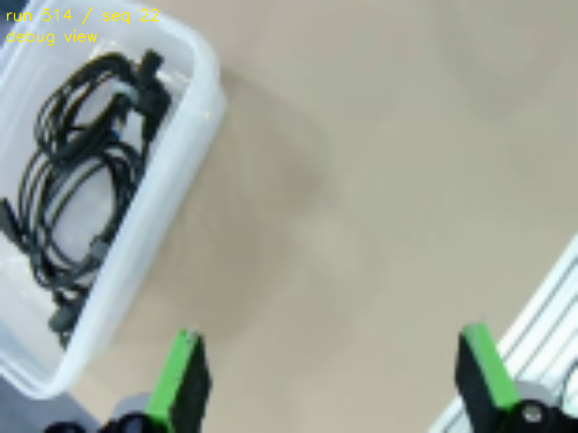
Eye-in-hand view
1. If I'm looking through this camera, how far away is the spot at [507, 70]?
381 mm
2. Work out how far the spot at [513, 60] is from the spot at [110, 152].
386 mm
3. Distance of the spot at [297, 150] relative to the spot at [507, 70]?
211 mm
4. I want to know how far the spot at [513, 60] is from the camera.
380 mm
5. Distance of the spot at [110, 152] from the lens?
406 mm
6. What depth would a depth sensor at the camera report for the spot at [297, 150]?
414 mm
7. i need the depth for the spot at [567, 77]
370 mm
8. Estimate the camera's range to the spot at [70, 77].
407 mm
